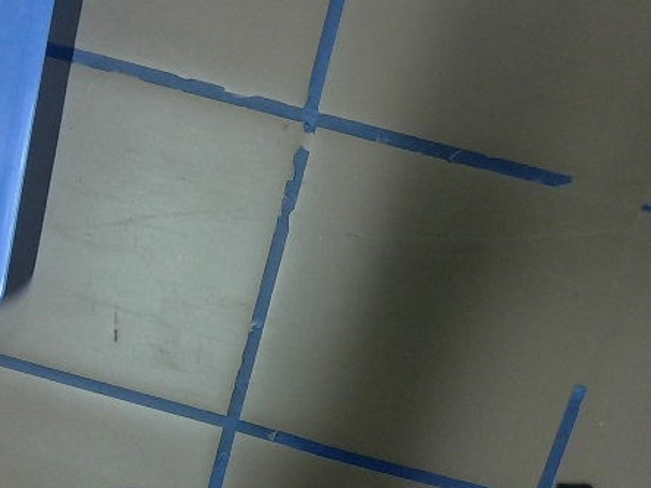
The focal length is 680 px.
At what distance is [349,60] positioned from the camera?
469mm

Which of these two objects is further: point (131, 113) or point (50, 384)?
point (50, 384)

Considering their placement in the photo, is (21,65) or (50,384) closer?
(21,65)

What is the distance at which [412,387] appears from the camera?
1.665 feet

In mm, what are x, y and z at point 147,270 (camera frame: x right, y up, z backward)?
(-132, -20, -498)

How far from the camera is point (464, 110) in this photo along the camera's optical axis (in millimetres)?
473

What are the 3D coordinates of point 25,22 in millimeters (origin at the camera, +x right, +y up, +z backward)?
(-210, 155, -469)

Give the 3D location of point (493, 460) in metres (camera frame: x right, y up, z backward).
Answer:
(0.126, -0.163, -0.516)

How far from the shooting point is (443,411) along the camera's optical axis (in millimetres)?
510

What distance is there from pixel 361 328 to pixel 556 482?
18.9cm

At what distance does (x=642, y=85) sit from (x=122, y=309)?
0.40 meters

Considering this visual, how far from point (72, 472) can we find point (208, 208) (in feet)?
0.79

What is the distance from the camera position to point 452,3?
1.514 feet

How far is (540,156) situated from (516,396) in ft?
0.57

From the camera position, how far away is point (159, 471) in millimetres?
526

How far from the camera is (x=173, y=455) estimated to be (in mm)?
523

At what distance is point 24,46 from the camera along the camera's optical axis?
0.47m

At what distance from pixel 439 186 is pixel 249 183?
0.13m

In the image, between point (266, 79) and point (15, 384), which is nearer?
point (266, 79)

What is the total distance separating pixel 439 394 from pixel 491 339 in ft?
0.19

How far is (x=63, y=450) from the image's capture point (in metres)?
0.53
